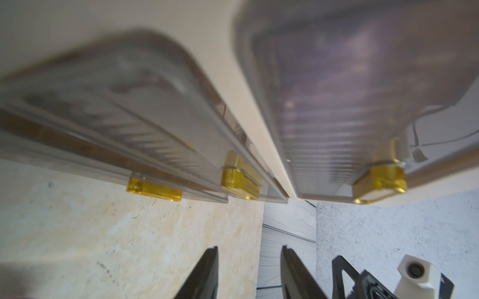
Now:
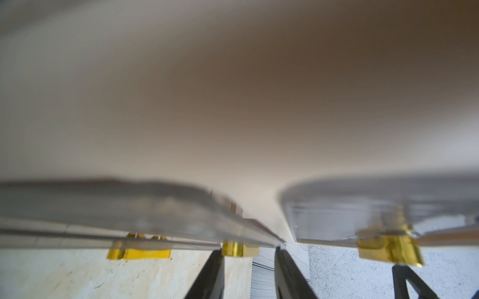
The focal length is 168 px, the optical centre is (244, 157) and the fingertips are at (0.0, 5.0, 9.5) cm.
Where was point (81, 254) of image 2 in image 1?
[120, 191]
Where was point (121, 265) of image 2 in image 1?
[151, 205]
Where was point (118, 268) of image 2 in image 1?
[149, 207]
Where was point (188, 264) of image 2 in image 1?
[205, 215]
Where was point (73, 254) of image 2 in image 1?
[114, 190]
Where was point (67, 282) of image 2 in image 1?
[112, 210]
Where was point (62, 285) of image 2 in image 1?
[109, 211]
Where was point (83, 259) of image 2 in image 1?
[122, 195]
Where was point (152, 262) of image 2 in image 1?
[175, 207]
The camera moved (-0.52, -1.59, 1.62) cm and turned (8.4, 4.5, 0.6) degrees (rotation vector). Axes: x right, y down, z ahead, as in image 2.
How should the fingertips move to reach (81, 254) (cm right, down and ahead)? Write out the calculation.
Match in image 1: (120, 191)
Lens distortion: small, but non-square pixels can throw off triangulation
Estimated depth ~ 13.0 cm
Right of the camera ~ -12.7 cm
Down from the camera ~ 7.1 cm
Offset = (right, down, depth) - fingertips = (-12.7, 7.1, 13.0) - (0.0, 5.0, 9.5) = (-12.7, 2.1, 3.5) cm
Between the fingers? no
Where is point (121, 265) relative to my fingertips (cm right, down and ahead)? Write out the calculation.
Match in image 1: (151, 205)
Lens distortion: small, but non-square pixels can throw off triangulation
Estimated depth ~ 16.1 cm
Right of the camera ~ -11.8 cm
Down from the camera ~ 9.7 cm
Offset = (right, down, depth) - fingertips = (-11.8, 9.7, 16.1) - (0.0, 5.0, 9.5) = (-11.8, 4.7, 6.6) cm
Between the fingers? no
